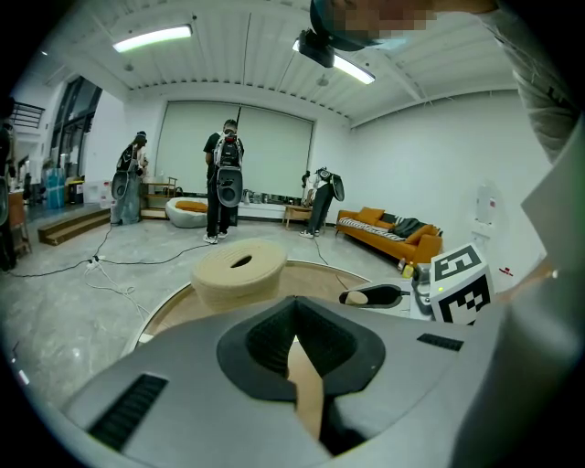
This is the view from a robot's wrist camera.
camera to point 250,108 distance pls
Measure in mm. 2565 millimeters.
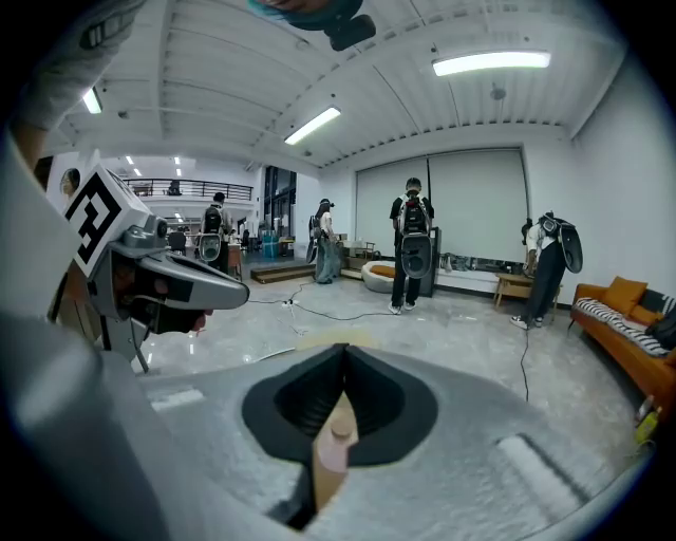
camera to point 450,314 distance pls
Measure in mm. 1763 millimeters.
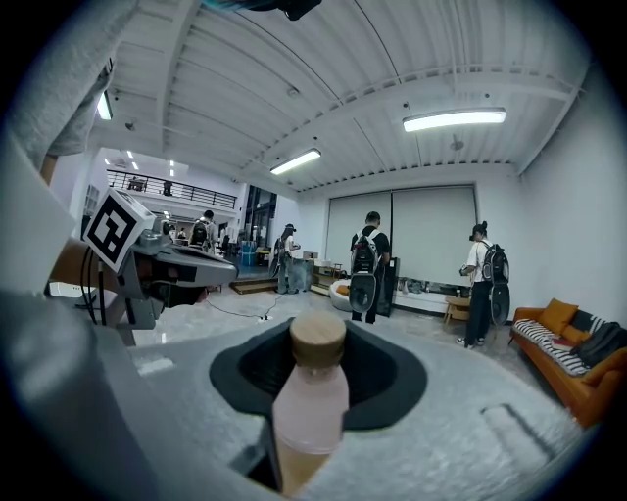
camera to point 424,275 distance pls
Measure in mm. 2765 millimeters.
